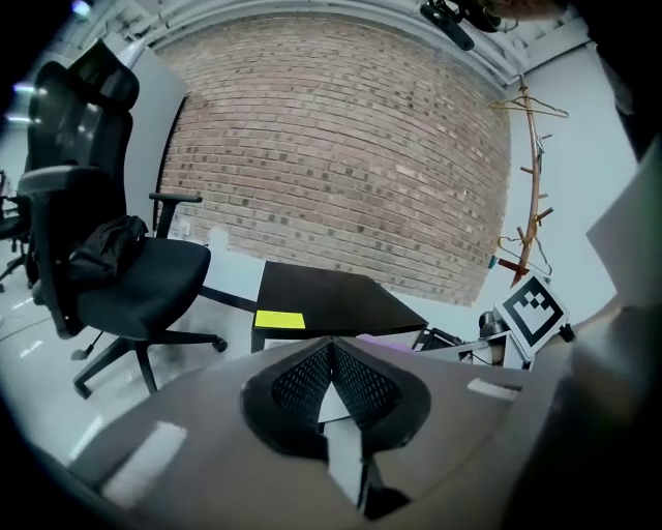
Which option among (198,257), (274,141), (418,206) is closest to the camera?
(198,257)

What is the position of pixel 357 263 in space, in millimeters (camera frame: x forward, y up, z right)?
(909, -5, 169)

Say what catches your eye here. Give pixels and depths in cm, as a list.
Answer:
- brick wall (341, 156): 75.4 cm

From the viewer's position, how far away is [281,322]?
0.242 m

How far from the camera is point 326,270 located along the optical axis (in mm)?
566

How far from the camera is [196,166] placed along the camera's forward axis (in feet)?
2.373

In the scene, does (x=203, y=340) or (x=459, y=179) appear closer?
(x=203, y=340)

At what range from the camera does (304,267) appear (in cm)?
53.9

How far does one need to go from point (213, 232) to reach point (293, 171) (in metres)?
0.613

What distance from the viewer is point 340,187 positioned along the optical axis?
0.798m

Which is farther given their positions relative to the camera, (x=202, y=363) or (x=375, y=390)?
(x=202, y=363)

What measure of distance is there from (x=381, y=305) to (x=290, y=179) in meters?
0.768

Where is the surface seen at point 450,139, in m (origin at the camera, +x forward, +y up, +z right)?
(0.706, 0.807, 0.795)

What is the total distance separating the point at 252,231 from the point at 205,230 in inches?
13.60

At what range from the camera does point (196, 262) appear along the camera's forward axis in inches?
17.58

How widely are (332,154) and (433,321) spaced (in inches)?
51.41

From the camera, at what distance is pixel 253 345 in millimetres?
226

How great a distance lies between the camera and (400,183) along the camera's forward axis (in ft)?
2.600
